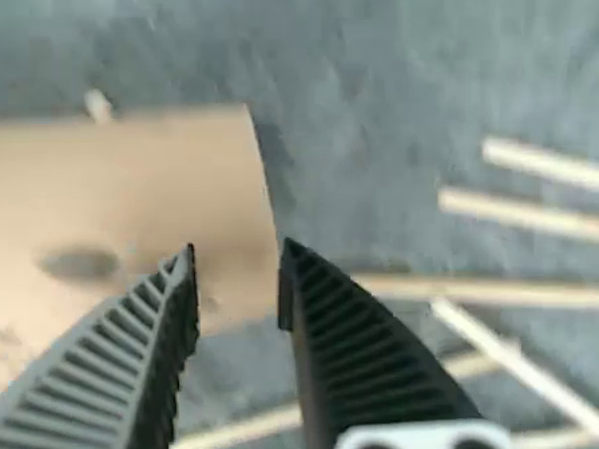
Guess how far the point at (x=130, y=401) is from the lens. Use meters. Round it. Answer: roughly 0.09 metres
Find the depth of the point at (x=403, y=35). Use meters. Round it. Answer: roughly 0.19 metres
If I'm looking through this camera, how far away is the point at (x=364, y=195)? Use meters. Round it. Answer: roughly 0.20 metres
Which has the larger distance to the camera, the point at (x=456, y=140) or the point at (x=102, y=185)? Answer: the point at (x=456, y=140)
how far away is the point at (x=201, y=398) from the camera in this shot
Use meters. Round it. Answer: roughly 0.21 metres
